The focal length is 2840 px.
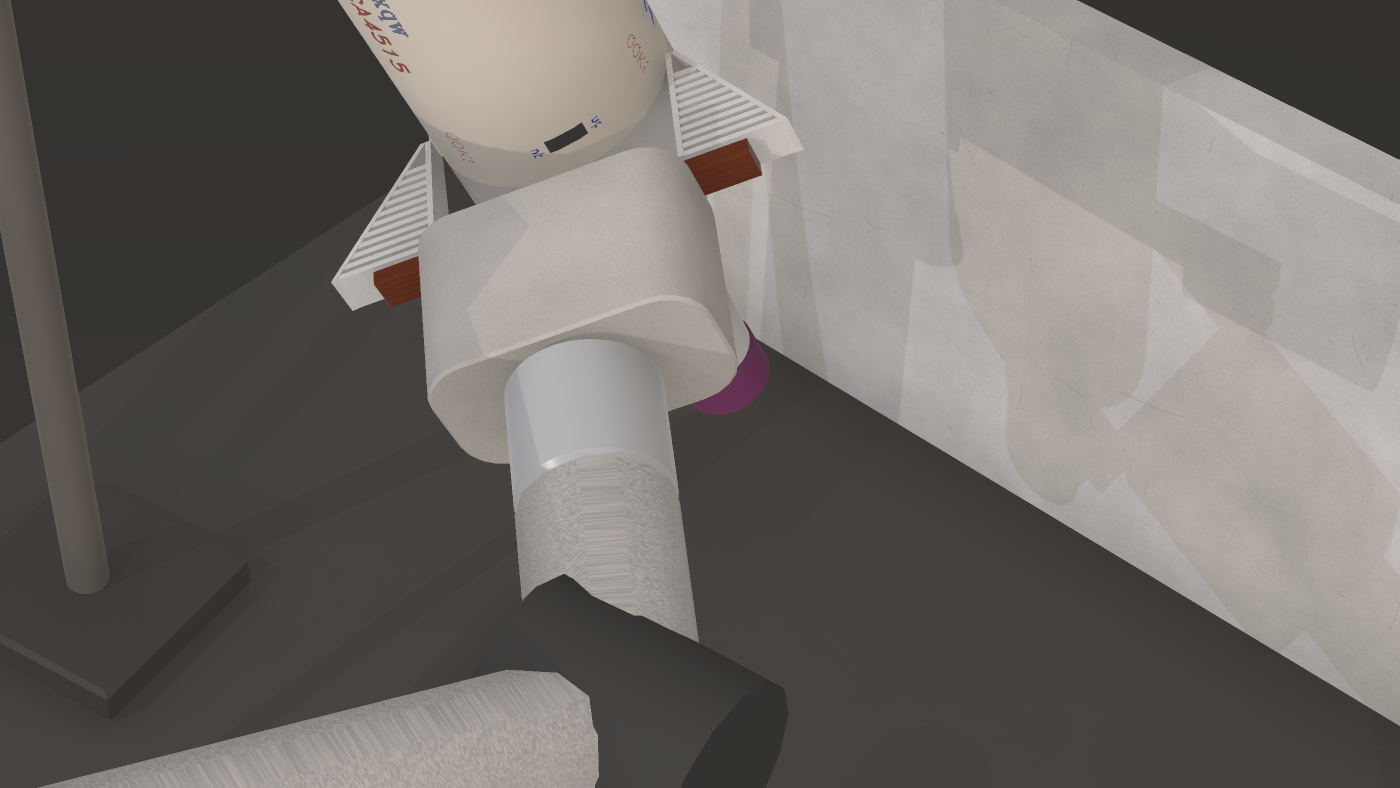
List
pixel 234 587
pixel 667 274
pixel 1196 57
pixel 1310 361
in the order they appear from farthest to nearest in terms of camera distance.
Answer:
pixel 1196 57
pixel 234 587
pixel 1310 361
pixel 667 274

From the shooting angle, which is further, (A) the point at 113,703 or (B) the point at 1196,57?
(B) the point at 1196,57

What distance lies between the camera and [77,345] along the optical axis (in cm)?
212.9

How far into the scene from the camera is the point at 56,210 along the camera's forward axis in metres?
2.24

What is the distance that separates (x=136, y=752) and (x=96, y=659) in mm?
38

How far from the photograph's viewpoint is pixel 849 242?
43.18 inches

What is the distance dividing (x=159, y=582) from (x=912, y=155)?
31.9 centimetres

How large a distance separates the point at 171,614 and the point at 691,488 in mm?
208

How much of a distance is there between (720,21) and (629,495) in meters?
0.40

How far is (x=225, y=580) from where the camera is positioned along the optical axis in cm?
104.6

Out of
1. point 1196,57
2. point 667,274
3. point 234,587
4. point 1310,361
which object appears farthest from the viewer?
point 1196,57

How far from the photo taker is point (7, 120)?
888mm

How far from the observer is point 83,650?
3.340 ft

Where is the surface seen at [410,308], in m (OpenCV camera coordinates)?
(-0.120, -0.036, 1.178)

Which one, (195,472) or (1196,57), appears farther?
(1196,57)

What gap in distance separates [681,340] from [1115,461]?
336mm

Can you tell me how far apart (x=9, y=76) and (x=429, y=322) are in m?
0.19

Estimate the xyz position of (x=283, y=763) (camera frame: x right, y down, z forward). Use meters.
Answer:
(-0.094, 0.083, 0.638)

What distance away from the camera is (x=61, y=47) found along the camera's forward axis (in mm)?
2396

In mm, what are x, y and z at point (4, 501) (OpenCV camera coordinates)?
(-268, 41, 1092)

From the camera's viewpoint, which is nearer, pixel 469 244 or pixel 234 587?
pixel 469 244

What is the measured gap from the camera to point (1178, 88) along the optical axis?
0.94 metres

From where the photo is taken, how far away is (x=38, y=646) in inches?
40.12
